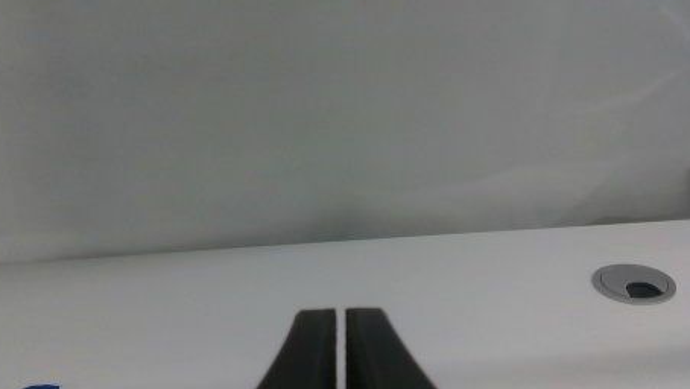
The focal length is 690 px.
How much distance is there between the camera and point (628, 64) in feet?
1.967

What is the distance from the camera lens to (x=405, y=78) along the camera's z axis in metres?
0.579

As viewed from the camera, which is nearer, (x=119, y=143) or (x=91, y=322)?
(x=91, y=322)

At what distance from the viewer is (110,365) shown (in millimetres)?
452

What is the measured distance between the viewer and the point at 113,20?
1.764 feet

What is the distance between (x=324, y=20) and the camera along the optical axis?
55.3 centimetres

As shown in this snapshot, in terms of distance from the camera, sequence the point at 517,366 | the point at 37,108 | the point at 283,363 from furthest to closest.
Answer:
the point at 37,108 > the point at 517,366 > the point at 283,363

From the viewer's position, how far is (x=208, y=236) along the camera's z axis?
24.22 inches

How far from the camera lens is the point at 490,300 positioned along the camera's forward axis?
1.661ft

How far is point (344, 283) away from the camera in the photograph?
53.7 centimetres

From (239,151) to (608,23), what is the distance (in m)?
0.327

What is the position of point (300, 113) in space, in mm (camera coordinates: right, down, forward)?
(-38, -69, 582)

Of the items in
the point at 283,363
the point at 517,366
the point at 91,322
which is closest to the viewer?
the point at 283,363

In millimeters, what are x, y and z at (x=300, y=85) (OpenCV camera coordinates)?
(-38, -91, 572)

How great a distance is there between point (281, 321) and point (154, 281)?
0.130 m

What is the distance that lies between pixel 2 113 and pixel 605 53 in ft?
1.670

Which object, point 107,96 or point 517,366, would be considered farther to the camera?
point 107,96

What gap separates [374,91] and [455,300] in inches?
7.38

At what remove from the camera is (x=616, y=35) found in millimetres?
588

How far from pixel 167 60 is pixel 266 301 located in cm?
21.2

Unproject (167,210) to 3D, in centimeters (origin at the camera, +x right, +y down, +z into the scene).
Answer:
(-15.7, 1.4, 60.2)

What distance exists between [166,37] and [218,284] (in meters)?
0.204

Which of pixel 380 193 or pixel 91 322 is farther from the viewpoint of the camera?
pixel 380 193
